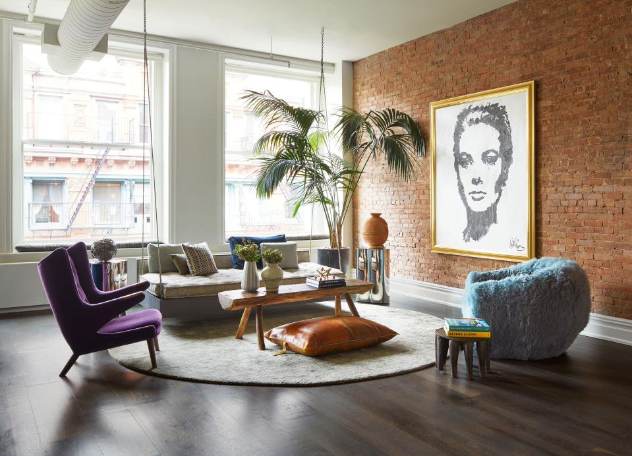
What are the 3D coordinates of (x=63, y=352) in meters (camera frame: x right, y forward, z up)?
(-2.10, 4.52, -1.04)

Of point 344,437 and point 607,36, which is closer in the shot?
point 344,437

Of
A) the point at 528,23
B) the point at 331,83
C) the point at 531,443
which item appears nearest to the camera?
the point at 531,443

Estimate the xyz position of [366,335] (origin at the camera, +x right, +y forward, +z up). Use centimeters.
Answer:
(42, 448, -89)

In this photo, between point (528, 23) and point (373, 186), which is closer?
point (528, 23)

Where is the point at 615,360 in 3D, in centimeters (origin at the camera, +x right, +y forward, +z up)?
(237, 428, -104)

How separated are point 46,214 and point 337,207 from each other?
389 centimetres

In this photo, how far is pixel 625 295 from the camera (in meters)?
4.82

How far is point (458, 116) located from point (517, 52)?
0.98 meters

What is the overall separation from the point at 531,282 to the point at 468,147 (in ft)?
8.20

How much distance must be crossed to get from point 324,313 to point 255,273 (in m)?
1.48

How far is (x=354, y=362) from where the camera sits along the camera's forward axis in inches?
163

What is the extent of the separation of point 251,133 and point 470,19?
11.1ft

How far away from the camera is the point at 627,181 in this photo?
4750mm

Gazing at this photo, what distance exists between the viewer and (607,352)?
4492 millimetres

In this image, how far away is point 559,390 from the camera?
11.7 ft

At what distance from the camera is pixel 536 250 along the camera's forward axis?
5570 millimetres

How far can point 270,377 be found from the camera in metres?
3.78

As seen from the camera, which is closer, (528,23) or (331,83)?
(528,23)

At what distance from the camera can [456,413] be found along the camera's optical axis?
3.16 metres

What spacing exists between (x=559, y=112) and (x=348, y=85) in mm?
3555

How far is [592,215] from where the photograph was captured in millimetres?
5059

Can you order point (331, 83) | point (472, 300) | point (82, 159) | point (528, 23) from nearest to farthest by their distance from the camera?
point (472, 300), point (528, 23), point (82, 159), point (331, 83)
